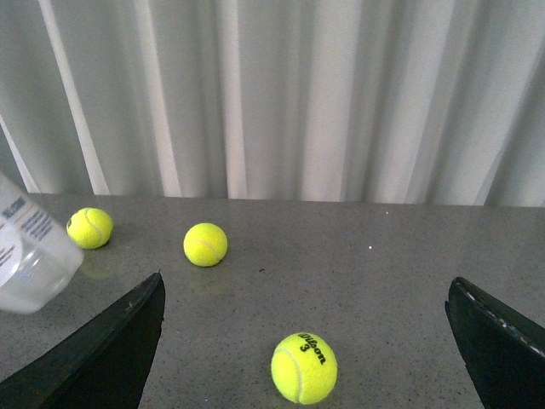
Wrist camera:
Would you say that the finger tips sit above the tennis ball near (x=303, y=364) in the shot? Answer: yes
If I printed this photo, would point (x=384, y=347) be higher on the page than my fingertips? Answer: no
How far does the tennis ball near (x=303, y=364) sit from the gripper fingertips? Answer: approximately 25.2 centimeters
